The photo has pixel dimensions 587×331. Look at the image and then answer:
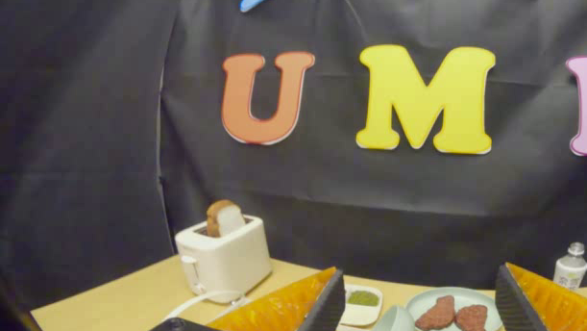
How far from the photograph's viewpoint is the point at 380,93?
74.9 centimetres

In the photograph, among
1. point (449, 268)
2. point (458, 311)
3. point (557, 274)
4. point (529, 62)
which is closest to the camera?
point (557, 274)

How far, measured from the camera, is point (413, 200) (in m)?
0.735

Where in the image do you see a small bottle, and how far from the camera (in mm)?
(571, 266), 333 mm

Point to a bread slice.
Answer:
(230, 220)

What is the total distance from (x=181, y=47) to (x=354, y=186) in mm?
839

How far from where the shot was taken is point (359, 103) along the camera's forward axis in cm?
77.5

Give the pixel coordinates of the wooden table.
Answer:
(118, 315)

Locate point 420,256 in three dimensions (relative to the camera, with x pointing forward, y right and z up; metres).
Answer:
(0.738, 0.316, -0.282)

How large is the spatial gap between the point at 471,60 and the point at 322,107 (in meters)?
0.416

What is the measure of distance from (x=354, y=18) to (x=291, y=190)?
22.44 inches

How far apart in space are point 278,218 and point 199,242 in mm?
379

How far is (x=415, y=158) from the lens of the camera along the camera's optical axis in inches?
28.56

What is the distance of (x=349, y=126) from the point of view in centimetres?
79.3

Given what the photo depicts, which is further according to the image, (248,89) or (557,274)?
(248,89)

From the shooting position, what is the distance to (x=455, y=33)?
0.643 metres

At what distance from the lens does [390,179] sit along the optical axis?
0.759 metres

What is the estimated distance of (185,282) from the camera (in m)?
0.673

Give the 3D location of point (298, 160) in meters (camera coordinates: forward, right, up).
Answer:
(0.867, 0.013, 0.016)

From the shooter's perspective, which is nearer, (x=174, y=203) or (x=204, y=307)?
(x=204, y=307)
